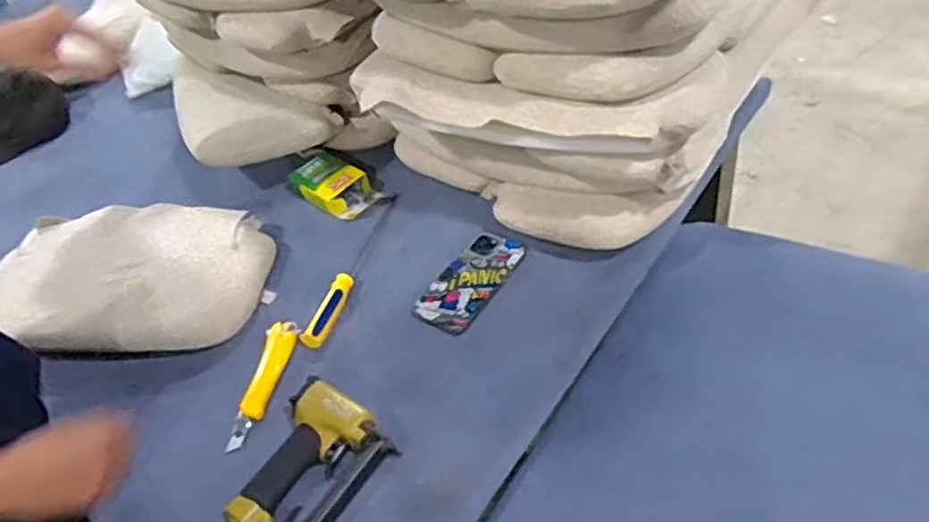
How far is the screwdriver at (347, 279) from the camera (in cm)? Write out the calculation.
Opposite edges: (396, 193), (306, 348)
True size across the view: about 24.8 cm
Apparent size = sqrt((396 - 306)^2 + (348 - 193)^2) = 179 px
Focal length: about 700 px
Depth = focal length * true size / apparent size = 700 * 24.8 / 179 = 97.0 cm
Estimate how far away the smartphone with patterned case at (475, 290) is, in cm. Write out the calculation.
Opposite edges: (504, 238), (431, 325)
True size across the view: about 15.0 cm
Apparent size = sqrt((504 - 431)^2 + (325 - 238)^2) = 114 px
Depth = focal length * true size / apparent size = 700 * 15.0 / 114 = 92.1 cm
